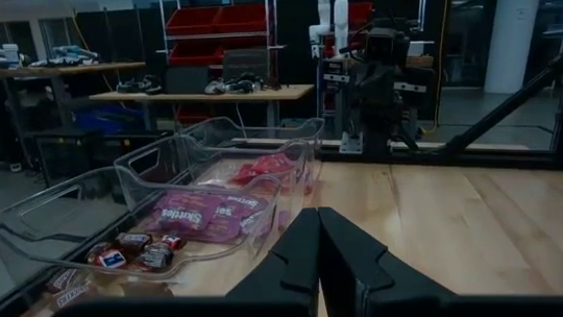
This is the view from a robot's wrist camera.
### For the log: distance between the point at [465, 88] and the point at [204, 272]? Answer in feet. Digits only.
18.4

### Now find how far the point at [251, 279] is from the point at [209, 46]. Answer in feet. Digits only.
12.8

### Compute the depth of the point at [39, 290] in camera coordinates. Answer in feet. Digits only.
1.2

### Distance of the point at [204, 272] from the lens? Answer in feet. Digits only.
1.3

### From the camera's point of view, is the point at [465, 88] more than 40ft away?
nope

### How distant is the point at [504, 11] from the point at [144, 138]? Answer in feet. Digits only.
16.8

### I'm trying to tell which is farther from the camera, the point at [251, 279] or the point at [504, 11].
point at [504, 11]

